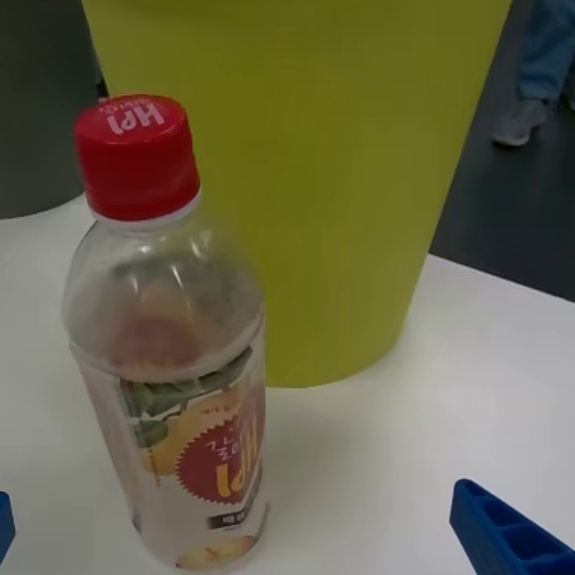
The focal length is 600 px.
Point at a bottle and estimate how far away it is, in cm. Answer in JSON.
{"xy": [167, 342], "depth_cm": 17.5}
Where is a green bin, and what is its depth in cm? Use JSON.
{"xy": [317, 114], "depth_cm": 22.4}
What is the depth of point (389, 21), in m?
0.20
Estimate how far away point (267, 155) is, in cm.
23.9
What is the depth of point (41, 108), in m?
0.46
